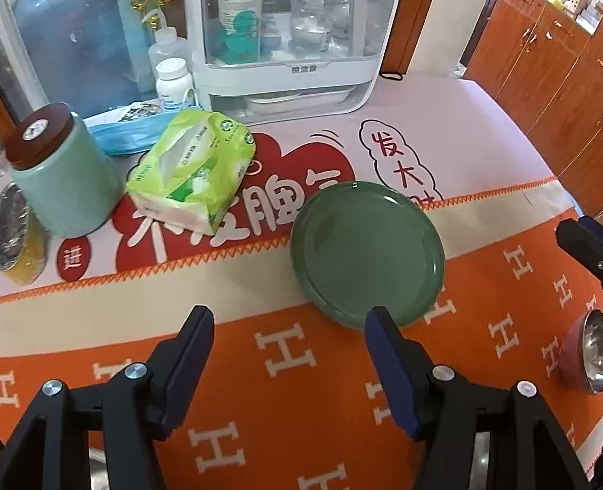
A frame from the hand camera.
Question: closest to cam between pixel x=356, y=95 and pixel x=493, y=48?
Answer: pixel x=356, y=95

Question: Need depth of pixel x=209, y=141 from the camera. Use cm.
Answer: 30.3 cm

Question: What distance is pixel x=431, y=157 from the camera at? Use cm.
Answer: 42.5 cm

